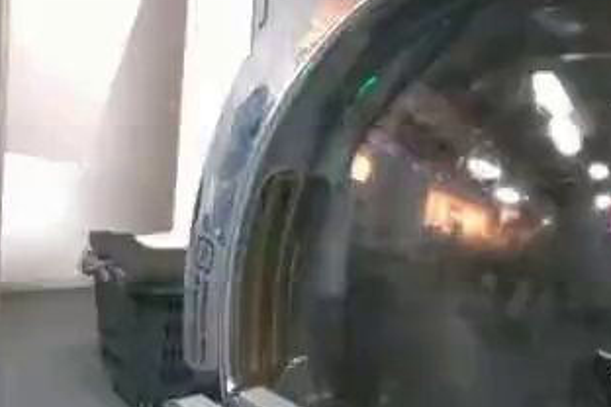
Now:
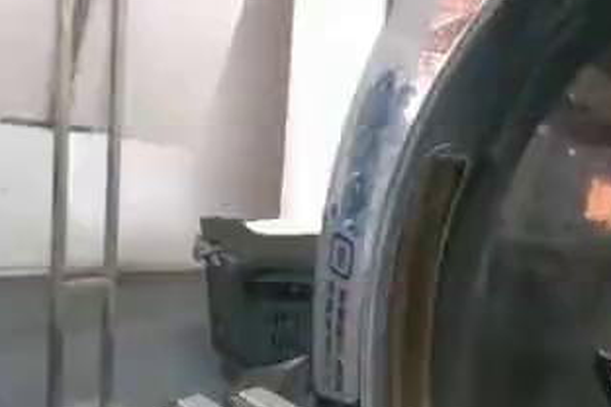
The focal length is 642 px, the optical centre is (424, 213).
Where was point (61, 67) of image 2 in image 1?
out of view
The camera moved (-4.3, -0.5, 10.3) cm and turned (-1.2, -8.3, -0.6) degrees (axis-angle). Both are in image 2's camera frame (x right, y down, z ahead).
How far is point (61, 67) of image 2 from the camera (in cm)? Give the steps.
Match in image 1: out of view, so can't triangulate
Depth by eye ≈ 122.7 cm
